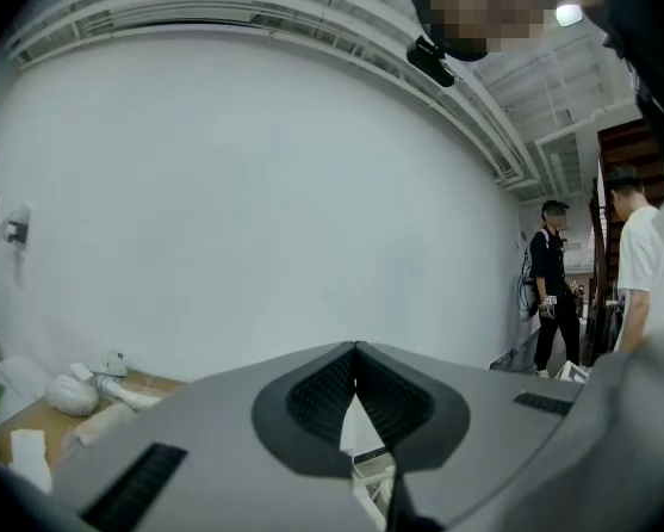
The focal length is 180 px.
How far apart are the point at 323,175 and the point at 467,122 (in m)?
1.74

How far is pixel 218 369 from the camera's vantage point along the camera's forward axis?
1.947 feet

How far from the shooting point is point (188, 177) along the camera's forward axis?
0.58m

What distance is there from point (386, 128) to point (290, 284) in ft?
3.67

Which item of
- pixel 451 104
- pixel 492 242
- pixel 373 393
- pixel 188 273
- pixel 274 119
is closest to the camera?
pixel 373 393

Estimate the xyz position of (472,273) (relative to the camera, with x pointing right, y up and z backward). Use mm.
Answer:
(1116, -76, -1192)

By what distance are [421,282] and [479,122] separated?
59.49 inches

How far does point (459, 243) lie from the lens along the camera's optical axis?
1139 mm

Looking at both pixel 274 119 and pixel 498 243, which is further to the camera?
pixel 498 243

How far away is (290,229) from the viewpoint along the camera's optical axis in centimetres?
72.4

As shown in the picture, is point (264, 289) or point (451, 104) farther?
point (451, 104)

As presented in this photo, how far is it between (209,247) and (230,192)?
0.23 m

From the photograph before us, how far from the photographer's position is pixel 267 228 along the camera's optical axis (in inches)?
27.26

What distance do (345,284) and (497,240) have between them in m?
1.86

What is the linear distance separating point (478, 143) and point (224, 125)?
2.10 metres

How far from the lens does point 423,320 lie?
3.154 feet

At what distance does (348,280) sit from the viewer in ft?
2.64

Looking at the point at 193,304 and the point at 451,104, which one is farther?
the point at 451,104

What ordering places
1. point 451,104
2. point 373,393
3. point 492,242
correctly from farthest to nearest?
point 492,242 → point 451,104 → point 373,393

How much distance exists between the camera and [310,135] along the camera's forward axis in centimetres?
76.6

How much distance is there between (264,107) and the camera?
0.68 meters

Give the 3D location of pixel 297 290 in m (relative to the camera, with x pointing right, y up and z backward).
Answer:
(-0.140, -0.099, -0.723)

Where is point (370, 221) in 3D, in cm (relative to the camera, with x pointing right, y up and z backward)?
(18.8, 22.3, -86.0)
